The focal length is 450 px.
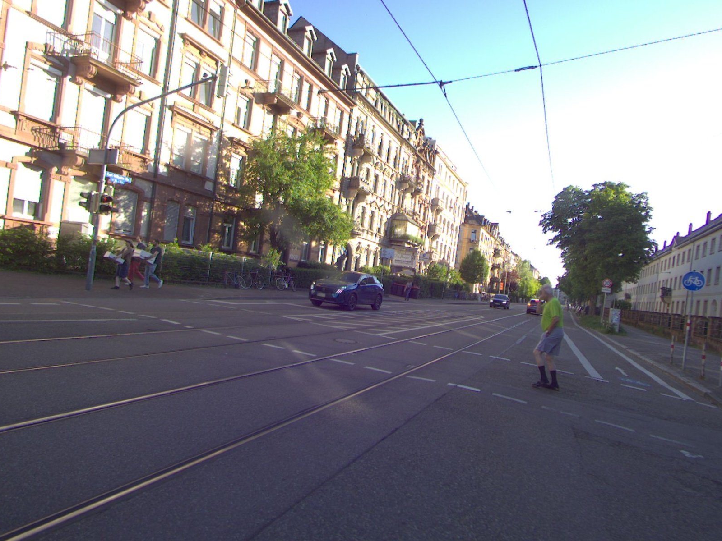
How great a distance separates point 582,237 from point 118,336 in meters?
39.1

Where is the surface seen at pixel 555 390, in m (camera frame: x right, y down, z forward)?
(3.38, 2.00, 7.48)

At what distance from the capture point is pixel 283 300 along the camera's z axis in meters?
21.3

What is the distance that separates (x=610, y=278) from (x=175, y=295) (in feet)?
97.8

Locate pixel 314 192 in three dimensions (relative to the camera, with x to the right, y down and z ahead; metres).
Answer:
(-2.69, -4.42, 26.62)

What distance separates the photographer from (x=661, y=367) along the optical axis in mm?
13839

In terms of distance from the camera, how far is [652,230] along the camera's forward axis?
3185 centimetres

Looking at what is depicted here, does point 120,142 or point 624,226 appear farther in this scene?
point 624,226

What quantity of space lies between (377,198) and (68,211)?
1207 inches

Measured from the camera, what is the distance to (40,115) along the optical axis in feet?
60.0

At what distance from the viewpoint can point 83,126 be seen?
19.8 m

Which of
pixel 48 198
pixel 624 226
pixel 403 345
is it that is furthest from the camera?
pixel 624 226

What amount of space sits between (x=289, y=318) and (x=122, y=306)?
15.0ft

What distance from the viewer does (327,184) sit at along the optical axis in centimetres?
2714

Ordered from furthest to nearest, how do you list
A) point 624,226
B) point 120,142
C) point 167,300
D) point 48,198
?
1. point 624,226
2. point 120,142
3. point 48,198
4. point 167,300

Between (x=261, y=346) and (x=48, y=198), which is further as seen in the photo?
(x=48, y=198)

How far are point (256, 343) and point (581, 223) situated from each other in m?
39.5

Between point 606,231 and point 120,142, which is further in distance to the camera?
point 606,231

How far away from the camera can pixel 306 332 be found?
1148 cm

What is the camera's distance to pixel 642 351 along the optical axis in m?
18.3

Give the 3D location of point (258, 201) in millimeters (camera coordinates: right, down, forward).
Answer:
(-6759, -4438, 30264)

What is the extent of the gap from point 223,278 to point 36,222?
7366 millimetres

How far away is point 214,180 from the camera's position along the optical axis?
26.4 meters
